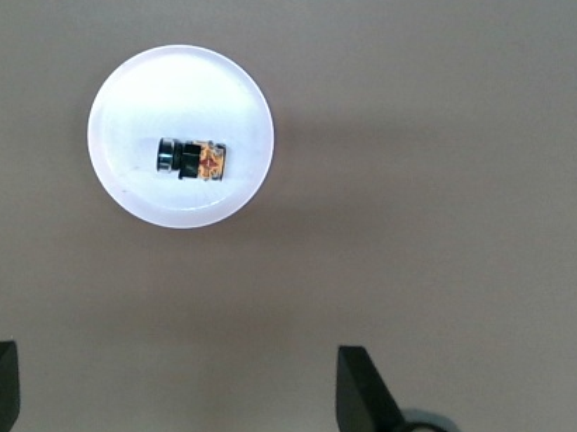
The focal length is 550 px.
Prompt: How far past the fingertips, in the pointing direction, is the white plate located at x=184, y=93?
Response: 0.385 m.

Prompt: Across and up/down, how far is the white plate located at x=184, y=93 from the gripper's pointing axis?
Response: Left by 0.019 m and up by 0.084 m.

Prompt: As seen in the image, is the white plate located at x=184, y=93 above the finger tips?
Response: Yes.

